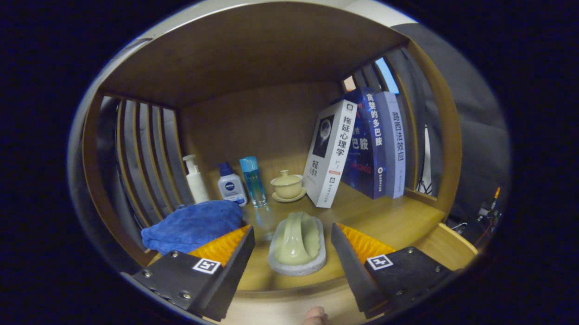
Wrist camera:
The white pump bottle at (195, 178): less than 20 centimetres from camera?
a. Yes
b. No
b
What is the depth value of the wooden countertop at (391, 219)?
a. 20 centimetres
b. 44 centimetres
a
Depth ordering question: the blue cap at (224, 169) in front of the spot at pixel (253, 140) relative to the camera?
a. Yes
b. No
a
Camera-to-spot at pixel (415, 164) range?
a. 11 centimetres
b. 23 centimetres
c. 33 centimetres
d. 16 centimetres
b
